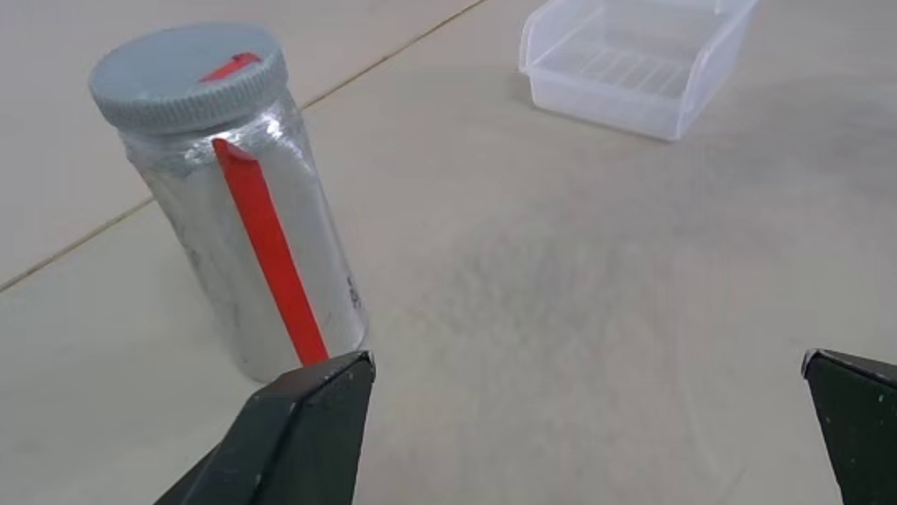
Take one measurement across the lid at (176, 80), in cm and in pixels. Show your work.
True span ≈ 4.6 cm
Endpoints: (95, 97), (282, 60)
Span in pixels = √((282 − 95)² + (97 − 60)²) = 191 px
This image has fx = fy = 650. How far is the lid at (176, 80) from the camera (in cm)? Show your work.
Distance = focal length × true span / span in pixels = 650 × 4.6 / 191 = 15.7 cm
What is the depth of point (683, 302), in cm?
25.2
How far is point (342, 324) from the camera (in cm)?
22.7
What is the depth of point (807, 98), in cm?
35.3
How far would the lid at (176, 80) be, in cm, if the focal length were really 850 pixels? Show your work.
Distance = focal length × true span / span in pixels = 850 × 4.6 / 191 = 20.5 cm
